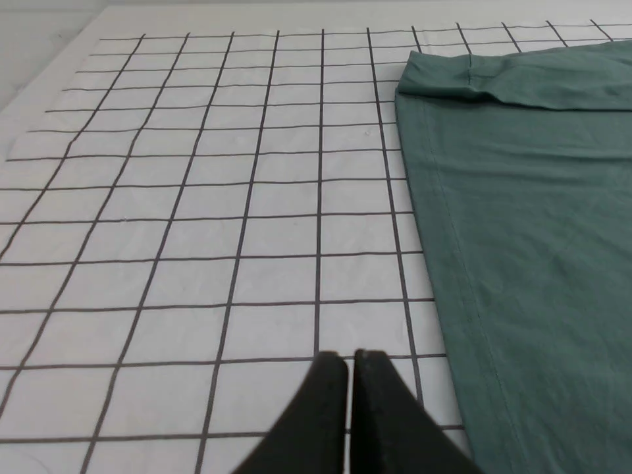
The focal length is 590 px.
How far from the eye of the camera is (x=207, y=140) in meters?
0.469

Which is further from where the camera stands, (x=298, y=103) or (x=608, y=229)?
(x=298, y=103)

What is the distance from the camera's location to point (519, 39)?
603 mm

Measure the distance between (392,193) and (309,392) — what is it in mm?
316

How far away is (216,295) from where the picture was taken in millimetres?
333

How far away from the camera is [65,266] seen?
0.359m

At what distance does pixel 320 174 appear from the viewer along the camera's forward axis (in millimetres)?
424

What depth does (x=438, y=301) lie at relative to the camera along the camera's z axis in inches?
12.47

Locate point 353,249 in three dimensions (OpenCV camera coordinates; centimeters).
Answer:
(2.2, 0.7, 35.7)

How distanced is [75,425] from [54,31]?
0.583 m

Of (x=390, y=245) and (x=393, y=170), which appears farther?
(x=393, y=170)

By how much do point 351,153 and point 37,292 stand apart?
0.230 m

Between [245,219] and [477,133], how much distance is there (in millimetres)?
193

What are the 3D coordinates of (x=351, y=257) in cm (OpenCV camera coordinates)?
(2.1, 1.2, 35.2)

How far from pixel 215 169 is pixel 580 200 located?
0.251 m

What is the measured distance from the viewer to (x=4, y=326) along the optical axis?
1.057 ft

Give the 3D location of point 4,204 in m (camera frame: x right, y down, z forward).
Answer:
(-0.211, -0.022, 0.413)

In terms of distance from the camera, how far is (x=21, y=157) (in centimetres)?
46.1

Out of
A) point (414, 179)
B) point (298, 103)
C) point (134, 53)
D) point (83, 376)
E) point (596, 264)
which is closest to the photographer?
point (83, 376)

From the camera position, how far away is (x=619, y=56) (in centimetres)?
54.9

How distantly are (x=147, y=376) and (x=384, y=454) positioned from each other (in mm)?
234

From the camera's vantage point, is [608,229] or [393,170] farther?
[393,170]

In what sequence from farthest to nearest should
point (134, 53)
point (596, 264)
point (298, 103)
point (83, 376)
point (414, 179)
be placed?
point (134, 53)
point (298, 103)
point (414, 179)
point (596, 264)
point (83, 376)
